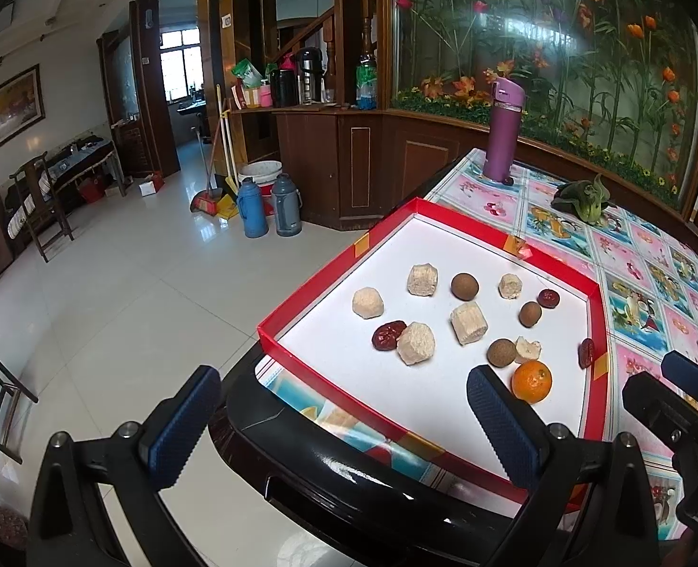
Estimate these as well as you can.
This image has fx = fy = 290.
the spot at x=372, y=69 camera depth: 1163 millimetres
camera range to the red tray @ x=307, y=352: 212 millimetres
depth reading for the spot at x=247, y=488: 709 millimetres
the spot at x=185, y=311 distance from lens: 1259 millimetres
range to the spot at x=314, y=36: 1399 millimetres
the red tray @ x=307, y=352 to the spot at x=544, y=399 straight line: 192 millimetres
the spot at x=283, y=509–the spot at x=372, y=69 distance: 1588 millimetres
